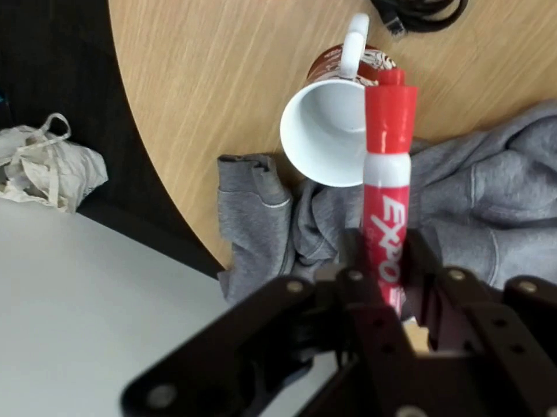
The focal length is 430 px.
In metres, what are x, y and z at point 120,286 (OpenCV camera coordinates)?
(-0.542, 0.270, 1.505)

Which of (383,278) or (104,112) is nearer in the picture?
(383,278)

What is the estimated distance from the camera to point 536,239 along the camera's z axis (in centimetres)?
33.8

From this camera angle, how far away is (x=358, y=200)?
1.270ft

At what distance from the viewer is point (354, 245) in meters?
0.15

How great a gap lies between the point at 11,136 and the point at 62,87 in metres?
0.26

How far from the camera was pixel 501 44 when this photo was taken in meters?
0.33

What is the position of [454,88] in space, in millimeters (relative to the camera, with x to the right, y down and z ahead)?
(153, -105, 364)

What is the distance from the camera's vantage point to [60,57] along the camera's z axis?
1309 millimetres

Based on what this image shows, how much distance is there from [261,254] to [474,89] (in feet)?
0.93

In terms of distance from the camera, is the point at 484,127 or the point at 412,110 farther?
the point at 484,127

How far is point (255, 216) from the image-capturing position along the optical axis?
0.50m

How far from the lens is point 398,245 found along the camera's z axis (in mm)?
155

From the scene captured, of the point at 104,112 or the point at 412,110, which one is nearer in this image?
the point at 412,110

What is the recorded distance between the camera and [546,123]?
0.32 m

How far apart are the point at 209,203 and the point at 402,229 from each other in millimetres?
402

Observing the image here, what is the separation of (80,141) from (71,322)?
1.984 ft
